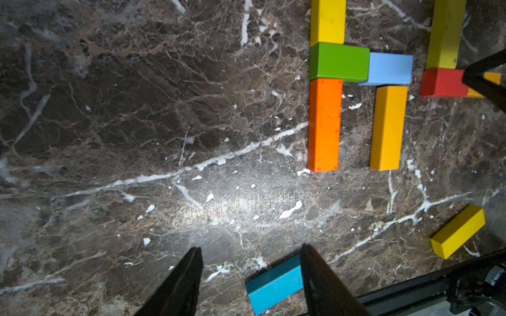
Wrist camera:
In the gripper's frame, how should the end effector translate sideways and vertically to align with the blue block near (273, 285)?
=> Right 1.1 in and down 4.7 in
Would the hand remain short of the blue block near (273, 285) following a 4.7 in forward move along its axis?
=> No
